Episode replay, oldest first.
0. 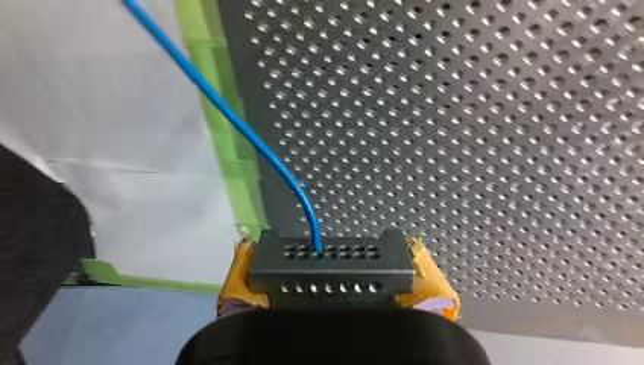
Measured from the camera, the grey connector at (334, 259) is 11.6 centimeters away.
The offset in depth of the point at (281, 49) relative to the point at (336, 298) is 26.4 centimeters.
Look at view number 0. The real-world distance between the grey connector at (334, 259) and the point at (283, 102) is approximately 31.3 centimeters.
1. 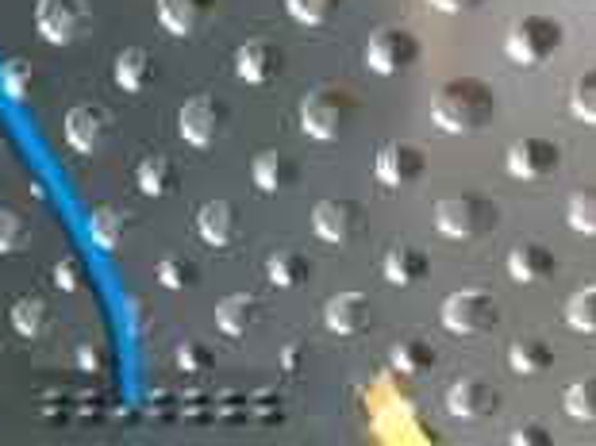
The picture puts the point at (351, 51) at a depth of 18.0 centimeters.
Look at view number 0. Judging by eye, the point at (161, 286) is 68.4 centimeters from the camera.
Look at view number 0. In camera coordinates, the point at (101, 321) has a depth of 74.4 centimeters.
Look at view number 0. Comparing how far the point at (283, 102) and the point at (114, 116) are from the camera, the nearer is the point at (283, 102).
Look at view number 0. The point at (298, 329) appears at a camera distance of 8.3 centimeters.
